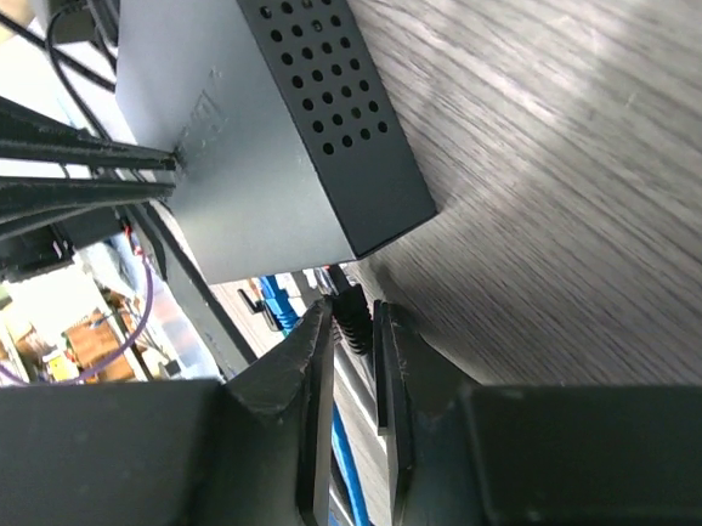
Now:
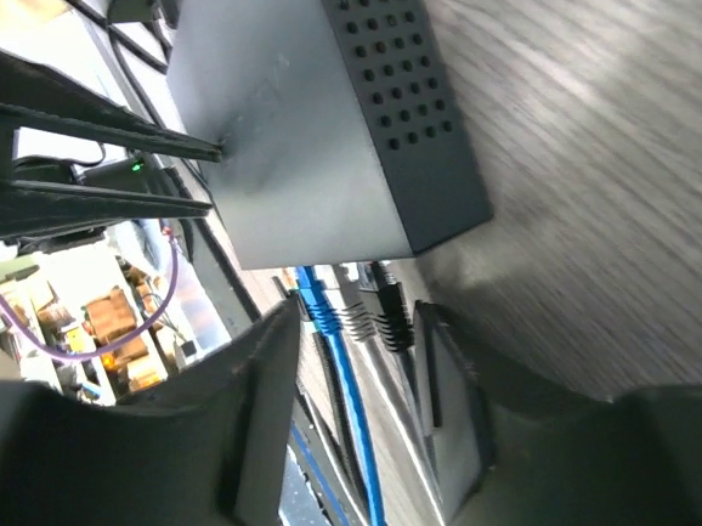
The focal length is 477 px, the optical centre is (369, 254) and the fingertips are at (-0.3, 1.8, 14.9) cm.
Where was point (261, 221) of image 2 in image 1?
[218, 233]
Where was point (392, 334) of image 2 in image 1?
[355, 337]
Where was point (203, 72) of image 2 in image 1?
[148, 88]
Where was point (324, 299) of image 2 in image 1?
[290, 308]
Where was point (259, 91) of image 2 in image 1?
[200, 105]
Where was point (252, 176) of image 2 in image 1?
[205, 189]
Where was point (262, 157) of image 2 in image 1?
[212, 169]
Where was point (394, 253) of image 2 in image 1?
[339, 258]
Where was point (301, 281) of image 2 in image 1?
[266, 291]
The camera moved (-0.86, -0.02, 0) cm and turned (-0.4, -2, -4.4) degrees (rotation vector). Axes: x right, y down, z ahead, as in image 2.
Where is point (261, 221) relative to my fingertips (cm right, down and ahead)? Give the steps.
In image 1: (218, 233)
Lens distortion: small
Without the rotation = (218, 233) rotated by (0.4, 2, 4.4) degrees = (238, 219)
Disparity in x = 238 - 261 = -23 px
Pixels from centre = 238 - 369 = -131 px
Depth = (focal length · move right - pixels from centre · move ahead) / disparity = (477 · (-0.86) - (-131) · 0) / (-23) = (-410.22 - 0) / (-23) = -410.22 / (-23) = 17.8 cm
Right of the camera = (x - centre x) · depth / focal length = (261 - 369) · 17.8 / 477 = -4.0 cm
Down from the camera = (y - centre y) · depth / focal length = (221 - 254) · 17.8 / 477 = -1.2 cm
From the fingertips = (right, down, depth) - fingertips = (-4.0, -1.2, 17.8) - (-0.3, 1.8, 14.9) = (-3.7, -3.0, 2.9) cm
Would closing now pinch that exact spot? no
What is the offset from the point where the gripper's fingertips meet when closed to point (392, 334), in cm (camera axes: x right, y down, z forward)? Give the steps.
In image 1: (355, 337)
Lens distortion: small
Without the rotation = (355, 337) rotated by (0.4, 2, 4.4) degrees = (365, 333)
Disparity in x = 365 - 392 = -27 px
Pixels from centre = 365 - 369 = -4 px
Depth = (focal length · move right - pixels from centre · move ahead) / disparity = (477 · (-0.86) - (-4) · 0) / (-27) = (-410.22 - 0) / (-27) = -410.22 / (-27) = 15.2 cm
Right of the camera = (x - centre x) · depth / focal length = (392 - 369) · 15.2 / 477 = 0.7 cm
Down from the camera = (y - centre y) · depth / focal length = (334 - 254) · 15.2 / 477 = 2.5 cm
From the fingertips = (right, down, depth) - fingertips = (0.7, 2.5, 15.2) - (-0.3, 1.8, 14.9) = (1.0, 0.7, 0.3) cm
Would closing now pinch that exact spot? yes
